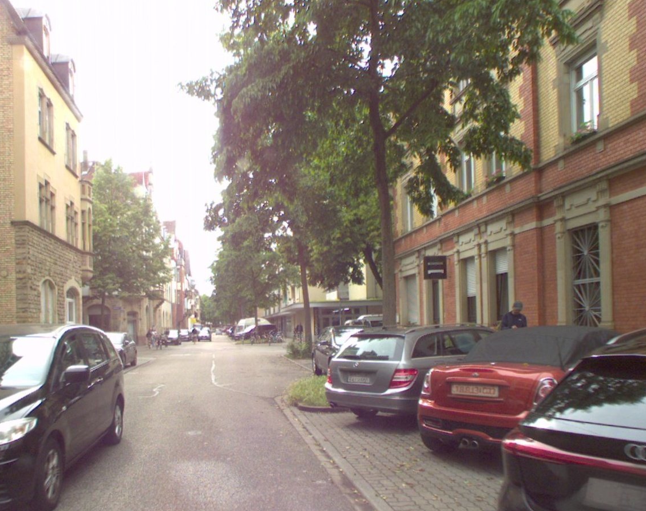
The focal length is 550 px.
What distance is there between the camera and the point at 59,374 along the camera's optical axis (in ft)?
19.0

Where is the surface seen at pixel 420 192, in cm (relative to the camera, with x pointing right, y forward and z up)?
(236, 1576, 155)

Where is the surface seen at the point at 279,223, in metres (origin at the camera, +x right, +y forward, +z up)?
(-2.04, 23.85, 1.30)

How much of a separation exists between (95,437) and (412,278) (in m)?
20.0

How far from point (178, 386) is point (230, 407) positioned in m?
4.08

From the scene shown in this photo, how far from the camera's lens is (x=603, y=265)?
42.2ft

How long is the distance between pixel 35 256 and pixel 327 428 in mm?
16203

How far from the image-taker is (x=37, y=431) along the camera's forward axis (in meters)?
3.98

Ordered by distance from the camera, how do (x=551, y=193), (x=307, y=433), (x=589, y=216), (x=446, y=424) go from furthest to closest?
(x=551, y=193) → (x=589, y=216) → (x=307, y=433) → (x=446, y=424)

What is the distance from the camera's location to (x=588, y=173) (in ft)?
44.7

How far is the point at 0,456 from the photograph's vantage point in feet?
12.4

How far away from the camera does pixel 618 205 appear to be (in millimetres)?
12645

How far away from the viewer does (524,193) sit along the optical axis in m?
15.8

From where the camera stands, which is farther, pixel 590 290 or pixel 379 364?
pixel 590 290

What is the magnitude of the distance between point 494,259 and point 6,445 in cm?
1547

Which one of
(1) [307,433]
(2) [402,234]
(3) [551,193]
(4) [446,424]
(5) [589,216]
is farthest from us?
(2) [402,234]

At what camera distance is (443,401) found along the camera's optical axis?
5.99 m

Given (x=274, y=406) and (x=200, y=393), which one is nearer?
(x=274, y=406)

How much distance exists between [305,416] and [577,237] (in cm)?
828

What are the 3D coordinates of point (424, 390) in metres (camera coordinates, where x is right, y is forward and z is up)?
(1.08, 6.51, -1.53)

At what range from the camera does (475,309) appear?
63.2 feet

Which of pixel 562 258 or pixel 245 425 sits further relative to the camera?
pixel 562 258

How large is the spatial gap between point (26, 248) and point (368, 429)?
16045 millimetres
